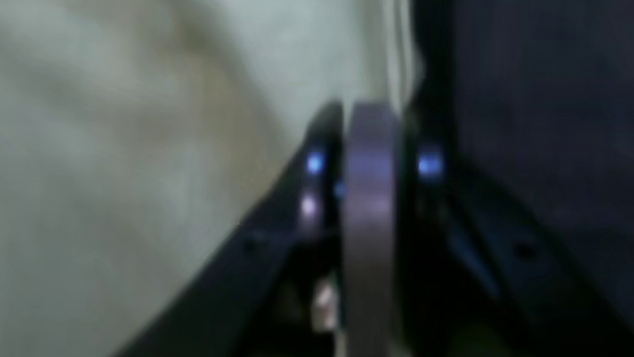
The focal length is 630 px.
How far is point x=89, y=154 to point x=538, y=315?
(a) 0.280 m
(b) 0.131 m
(b)
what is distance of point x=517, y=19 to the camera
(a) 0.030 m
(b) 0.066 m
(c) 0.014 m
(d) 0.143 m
(d)
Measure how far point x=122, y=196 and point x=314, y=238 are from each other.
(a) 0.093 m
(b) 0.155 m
(a)
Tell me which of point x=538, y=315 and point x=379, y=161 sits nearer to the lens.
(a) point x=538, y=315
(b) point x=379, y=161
(a)
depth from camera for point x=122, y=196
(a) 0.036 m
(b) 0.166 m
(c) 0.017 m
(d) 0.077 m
(b)
